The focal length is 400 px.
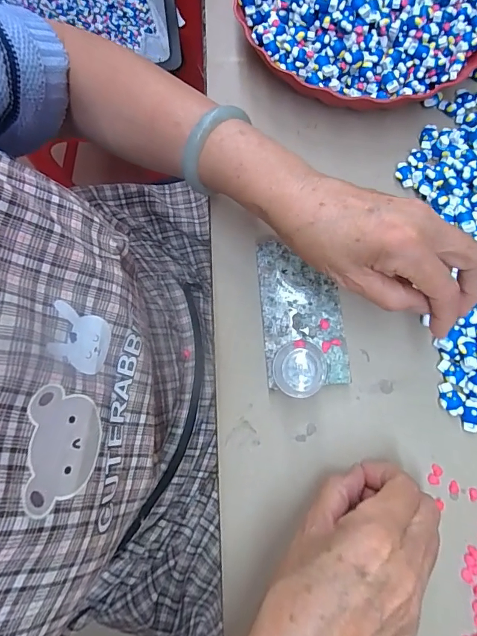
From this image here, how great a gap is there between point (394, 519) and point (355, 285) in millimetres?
131

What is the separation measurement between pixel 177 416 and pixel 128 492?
13.4cm

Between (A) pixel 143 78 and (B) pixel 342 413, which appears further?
(B) pixel 342 413

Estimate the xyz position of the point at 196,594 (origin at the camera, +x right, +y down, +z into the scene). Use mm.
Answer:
(-35, 246, 428)

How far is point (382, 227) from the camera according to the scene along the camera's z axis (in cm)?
20.8

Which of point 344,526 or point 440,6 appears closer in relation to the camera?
point 344,526

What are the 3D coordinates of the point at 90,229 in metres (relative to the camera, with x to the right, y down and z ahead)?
(-0.089, -0.057, 0.242)

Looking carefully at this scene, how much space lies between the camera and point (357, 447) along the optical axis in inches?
12.17

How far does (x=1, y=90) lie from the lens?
235 millimetres

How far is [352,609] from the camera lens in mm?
229

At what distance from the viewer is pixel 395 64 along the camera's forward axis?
299mm

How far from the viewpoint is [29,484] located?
0.634ft

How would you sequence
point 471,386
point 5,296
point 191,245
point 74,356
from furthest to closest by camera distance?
point 191,245 → point 471,386 → point 74,356 → point 5,296

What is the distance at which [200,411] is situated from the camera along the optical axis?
0.397 metres

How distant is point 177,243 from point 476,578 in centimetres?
39.1

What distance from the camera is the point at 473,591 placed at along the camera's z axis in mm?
292

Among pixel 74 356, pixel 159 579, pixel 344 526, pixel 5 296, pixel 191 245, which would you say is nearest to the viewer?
pixel 5 296

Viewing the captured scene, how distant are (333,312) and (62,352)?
0.183m

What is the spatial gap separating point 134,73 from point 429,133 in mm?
251

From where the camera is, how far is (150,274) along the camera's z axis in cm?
39.4

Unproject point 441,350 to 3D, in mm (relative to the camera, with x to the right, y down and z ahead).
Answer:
(157, 21, 302)

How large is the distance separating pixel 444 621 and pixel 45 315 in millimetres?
319

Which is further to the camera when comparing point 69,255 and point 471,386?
point 471,386
